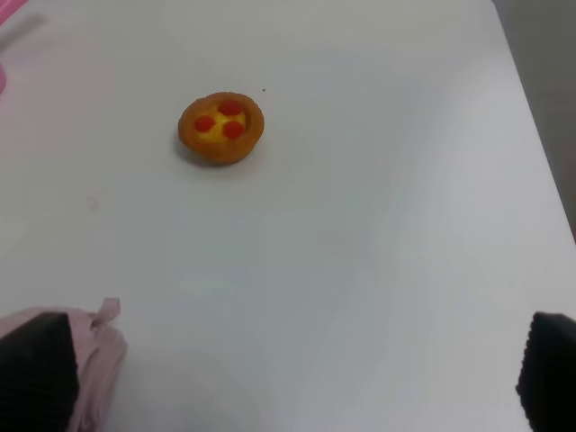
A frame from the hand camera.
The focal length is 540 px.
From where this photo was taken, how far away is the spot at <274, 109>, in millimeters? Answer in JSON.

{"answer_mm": 511}

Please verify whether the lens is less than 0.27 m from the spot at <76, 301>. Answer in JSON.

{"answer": false}

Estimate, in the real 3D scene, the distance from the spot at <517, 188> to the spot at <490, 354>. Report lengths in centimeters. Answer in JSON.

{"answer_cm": 15.5}

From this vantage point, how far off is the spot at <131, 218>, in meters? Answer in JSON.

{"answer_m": 0.433}

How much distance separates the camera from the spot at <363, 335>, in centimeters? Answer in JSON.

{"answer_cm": 37.1}

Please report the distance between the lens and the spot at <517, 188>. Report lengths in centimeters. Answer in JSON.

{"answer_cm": 45.0}

